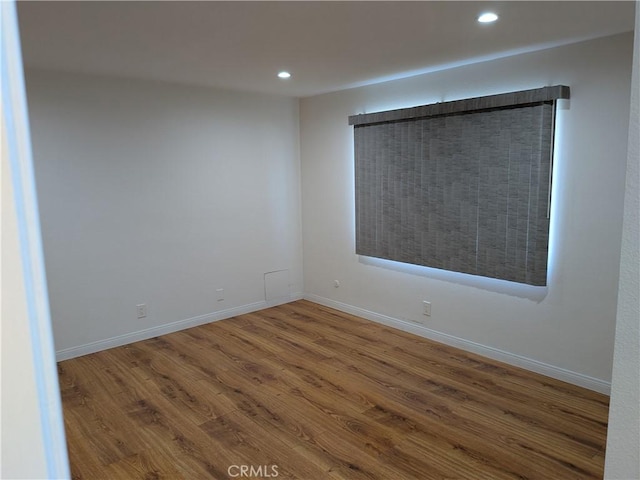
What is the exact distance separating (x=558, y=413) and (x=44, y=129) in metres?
4.36

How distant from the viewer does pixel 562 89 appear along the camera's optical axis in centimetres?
318

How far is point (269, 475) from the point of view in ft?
8.09

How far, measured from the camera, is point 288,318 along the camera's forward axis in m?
5.00

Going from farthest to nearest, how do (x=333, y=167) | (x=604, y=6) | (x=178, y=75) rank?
(x=333, y=167)
(x=178, y=75)
(x=604, y=6)

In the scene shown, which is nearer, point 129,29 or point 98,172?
point 129,29

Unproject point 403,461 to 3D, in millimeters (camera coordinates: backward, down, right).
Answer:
(-2562, 1237, 466)

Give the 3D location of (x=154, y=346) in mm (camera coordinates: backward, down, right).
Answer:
(-4262, 989, -1538)

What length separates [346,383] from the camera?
3477 mm

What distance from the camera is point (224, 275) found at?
496cm

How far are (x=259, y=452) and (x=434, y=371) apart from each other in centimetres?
162

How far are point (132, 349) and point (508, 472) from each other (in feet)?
10.6

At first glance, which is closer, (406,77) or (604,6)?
(604,6)

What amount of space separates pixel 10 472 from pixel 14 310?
171 millimetres

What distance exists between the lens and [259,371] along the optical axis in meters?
3.72

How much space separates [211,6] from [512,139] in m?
2.37

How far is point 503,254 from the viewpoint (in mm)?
3613

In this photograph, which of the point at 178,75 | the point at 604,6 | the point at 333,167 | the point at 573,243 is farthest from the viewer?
the point at 333,167

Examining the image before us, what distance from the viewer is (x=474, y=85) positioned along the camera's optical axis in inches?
148

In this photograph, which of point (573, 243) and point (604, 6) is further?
point (573, 243)

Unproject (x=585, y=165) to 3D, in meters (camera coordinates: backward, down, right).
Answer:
(-3.17, -0.51, 1.83)

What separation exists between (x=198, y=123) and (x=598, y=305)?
3.82 metres

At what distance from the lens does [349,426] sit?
9.53ft
